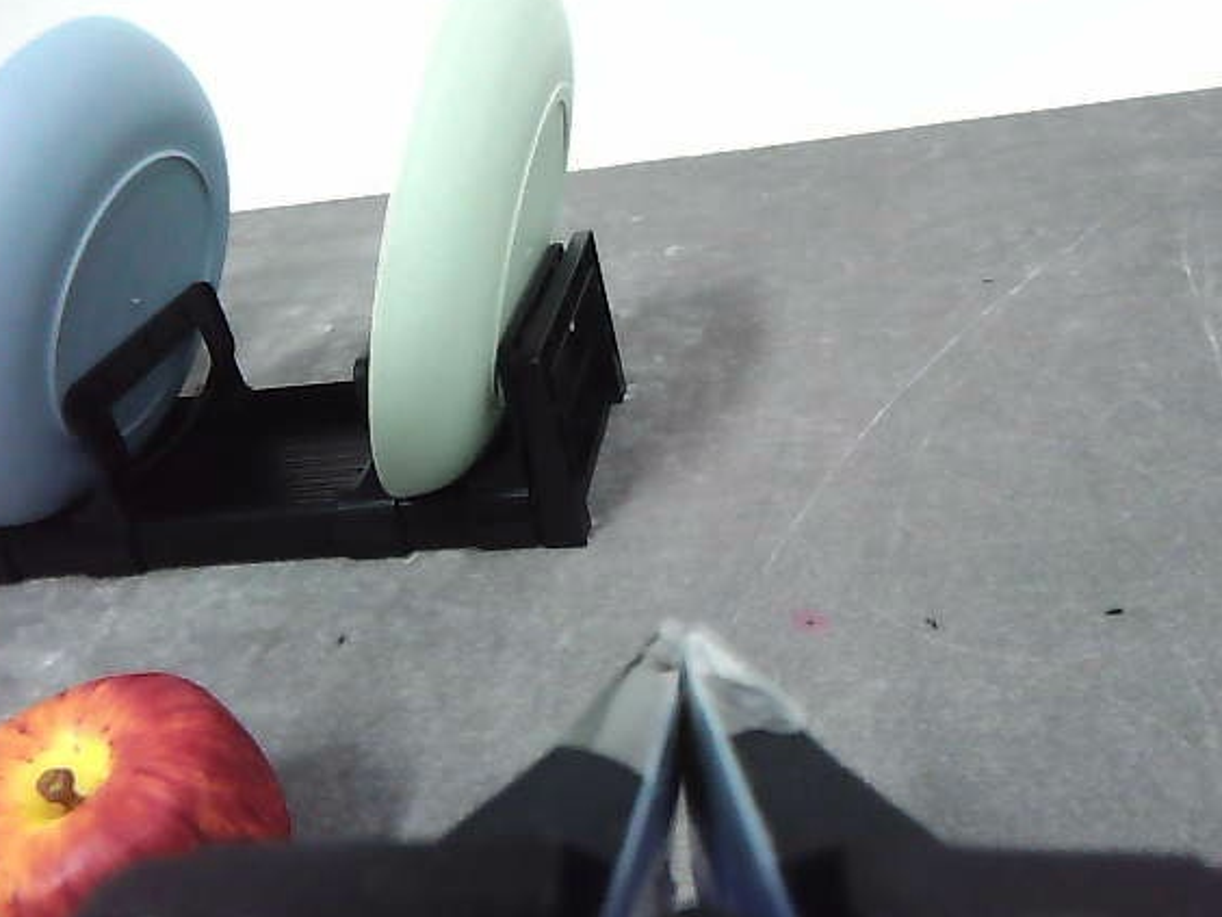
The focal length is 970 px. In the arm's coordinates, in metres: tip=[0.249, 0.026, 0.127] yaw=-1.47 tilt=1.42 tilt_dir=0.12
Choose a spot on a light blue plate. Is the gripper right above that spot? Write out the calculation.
Light blue plate: pixel (100, 211)
Where the gripper would land: below the image
Gap right in the image ≈ -0.197 m
Gap up in the image ≈ 0.230 m
Image right, in the arm's axes = (cos(yaw), sin(yaw)) = (cos(-1.47), sin(-1.47)) = (0.101, -0.995)
Image up, in the arm's axes = (-sin(yaw), cos(yaw)) = (0.995, 0.101)
Move = gap right × image right + gap up × image up = -0.197 × (0.101, -0.995) + 0.230 × (0.995, 0.101) = (0.209, 0.219) m
Target = tip + move = (0.249, 0.026) + (0.209, 0.219) = (0.458, 0.245) m
Length of the move = √(0.209² + 0.219²) = 0.303 m
Lined up (within 0.02 m)? 0.303 ≥ 0.02, so no
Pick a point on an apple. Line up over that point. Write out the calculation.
Apple: pixel (131, 768)
Where the gripper would land: below the image
Gap right in the image ≈ -0.126 m
Gap up in the image ≈ 0.048 m
Image right, in the arm's axes = (cos(yaw), sin(yaw)) = (cos(-1.47), sin(-1.47)) = (0.101, -0.995)
Image up, in the arm's axes = (-sin(yaw), cos(yaw)) = (0.995, 0.101)
Move = gap right × image right + gap up × image up = -0.126 × (0.101, -0.995) + 0.048 × (0.995, 0.101) = (0.035, 0.130) m
Target = tip + move = (0.249, 0.026) + (0.035, 0.130) = (0.284, 0.156) m
Length of the move = √(0.035² + 0.130²) = 0.135 m
Lined up before moving (within 0.02 m)? 0.135 ≥ 0.02, so no
